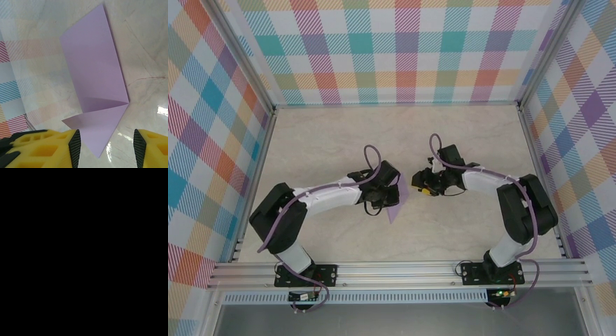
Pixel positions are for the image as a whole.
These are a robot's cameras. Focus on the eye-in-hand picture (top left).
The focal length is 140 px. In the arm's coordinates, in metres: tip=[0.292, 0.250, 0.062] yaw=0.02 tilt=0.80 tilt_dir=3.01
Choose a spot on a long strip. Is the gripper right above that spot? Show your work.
Long strip: at (94, 59)
Where the gripper would land: (147, 108)
Gap right in the picture ≈ -0.072 m
Gap up in the picture ≈ 0.036 m
Picture right, in the arm's axes = (cos(yaw), sin(yaw)) = (cos(0.02), sin(0.02)) = (1.000, 0.020)
Picture up, in the arm's axes = (-sin(yaw), cos(yaw)) = (-0.020, 1.000)
Move = gap right · picture right + gap up · picture up = -0.072 · (1.000, 0.020) + 0.036 · (-0.020, 1.000) = (-0.073, 0.035) m
Goal = tip + move = (0.292, 0.250) + (-0.073, 0.035) = (0.219, 0.285) m
Distance to move = √((-0.073)² + 0.035²) = 0.081 m
Lined up (within 0.02 m)? 0.081 ≥ 0.02, so no
